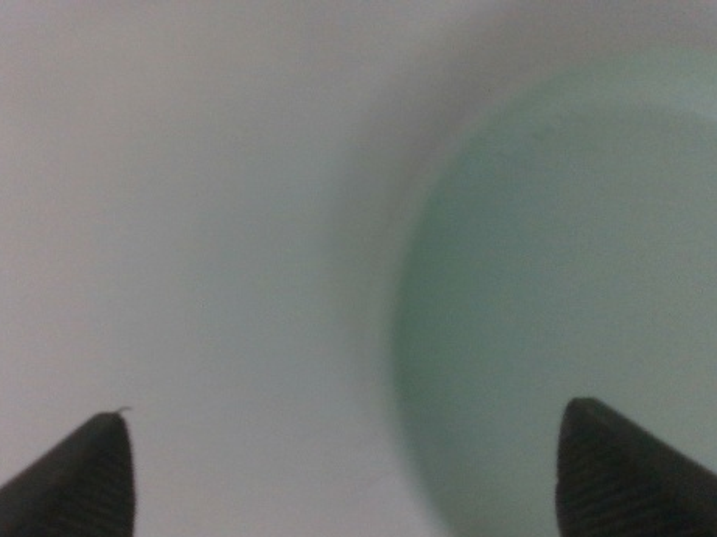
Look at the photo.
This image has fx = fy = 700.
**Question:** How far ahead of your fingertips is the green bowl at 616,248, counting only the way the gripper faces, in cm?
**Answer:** 11.6

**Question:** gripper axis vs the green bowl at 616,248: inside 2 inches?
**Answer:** no

